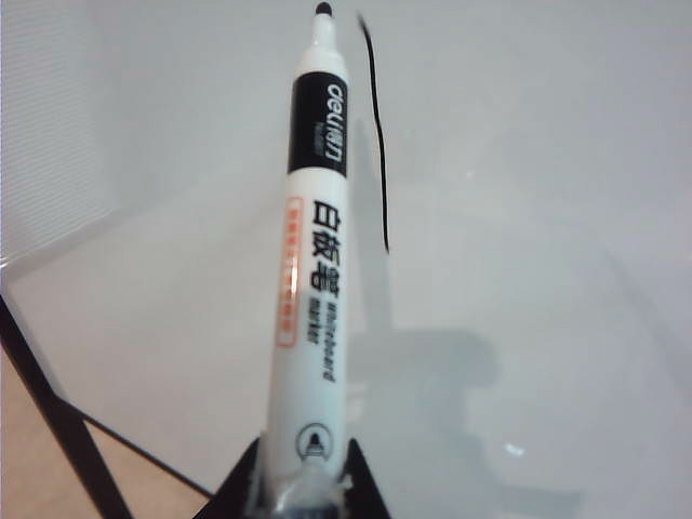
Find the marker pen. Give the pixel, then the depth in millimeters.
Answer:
[314, 237], 110 millimeters

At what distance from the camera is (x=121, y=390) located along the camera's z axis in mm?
565

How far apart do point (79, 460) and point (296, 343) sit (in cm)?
85.8

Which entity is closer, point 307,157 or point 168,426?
point 307,157

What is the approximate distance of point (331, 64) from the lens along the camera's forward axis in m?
0.132

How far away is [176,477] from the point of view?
1.983ft

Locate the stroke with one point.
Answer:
(381, 141)

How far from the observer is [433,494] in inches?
13.27

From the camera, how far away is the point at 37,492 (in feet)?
4.452

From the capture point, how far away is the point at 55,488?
136.6 centimetres

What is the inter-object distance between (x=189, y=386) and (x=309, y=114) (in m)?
0.399

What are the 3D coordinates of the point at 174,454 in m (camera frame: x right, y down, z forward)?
(-0.209, 0.232, 0.583)

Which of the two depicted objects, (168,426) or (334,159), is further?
(168,426)

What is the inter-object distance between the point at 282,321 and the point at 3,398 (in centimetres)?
199.6

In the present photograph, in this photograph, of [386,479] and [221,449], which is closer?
[386,479]

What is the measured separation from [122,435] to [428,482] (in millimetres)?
479

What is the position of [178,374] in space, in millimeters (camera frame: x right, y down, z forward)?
(-162, 109, 460)

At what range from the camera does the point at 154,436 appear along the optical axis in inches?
23.04

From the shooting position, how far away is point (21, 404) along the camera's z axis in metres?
1.630
